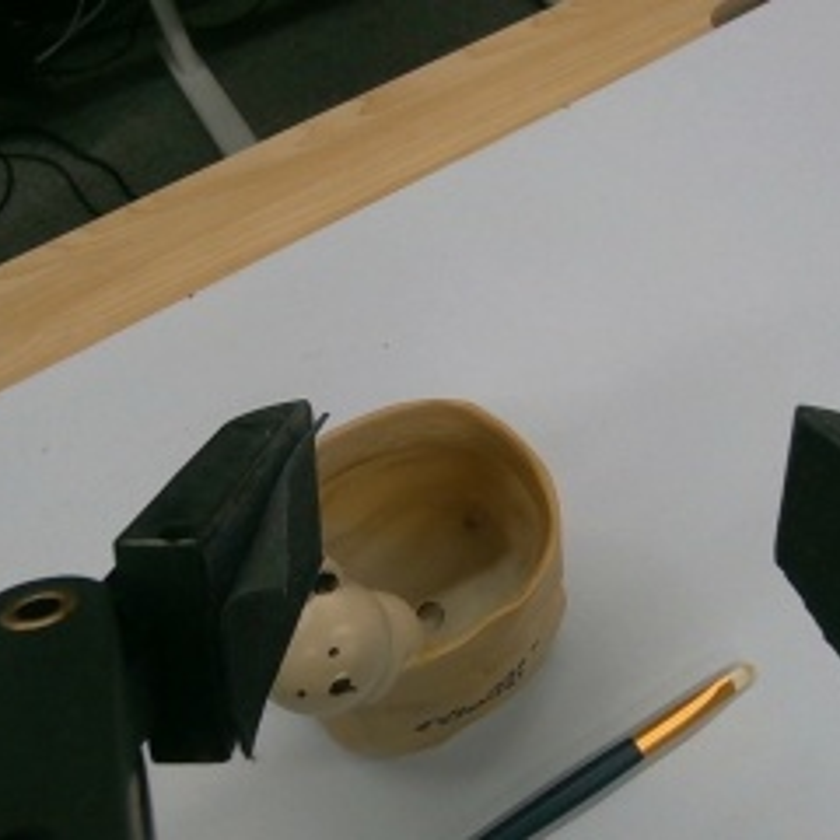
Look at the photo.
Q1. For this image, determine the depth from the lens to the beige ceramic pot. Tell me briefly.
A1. The beige ceramic pot sits about 244 millimeters away.

